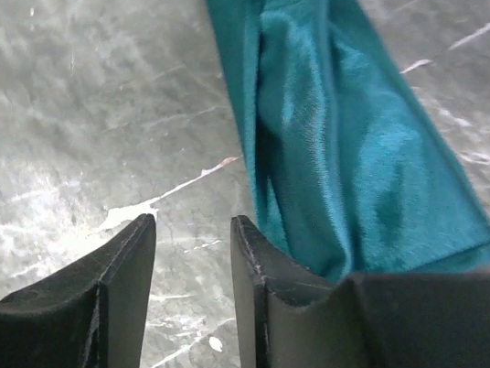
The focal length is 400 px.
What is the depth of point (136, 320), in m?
0.109
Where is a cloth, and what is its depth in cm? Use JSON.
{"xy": [369, 208], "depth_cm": 18.2}
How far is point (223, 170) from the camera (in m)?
0.227
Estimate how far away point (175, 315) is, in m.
0.214
